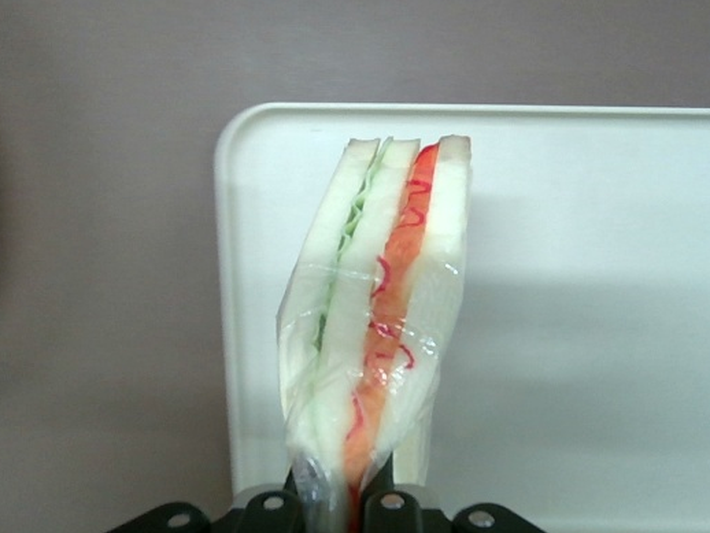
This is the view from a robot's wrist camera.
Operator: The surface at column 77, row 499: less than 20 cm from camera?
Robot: No.
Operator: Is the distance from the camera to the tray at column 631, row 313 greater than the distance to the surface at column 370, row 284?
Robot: Yes.
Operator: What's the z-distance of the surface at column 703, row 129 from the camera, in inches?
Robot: About 11.2 in.
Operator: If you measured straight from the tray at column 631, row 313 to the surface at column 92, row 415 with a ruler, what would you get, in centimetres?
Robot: About 34.2 cm.
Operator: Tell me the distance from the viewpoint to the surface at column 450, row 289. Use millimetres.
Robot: About 162 mm.
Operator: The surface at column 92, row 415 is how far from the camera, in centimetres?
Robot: About 34.7 cm.
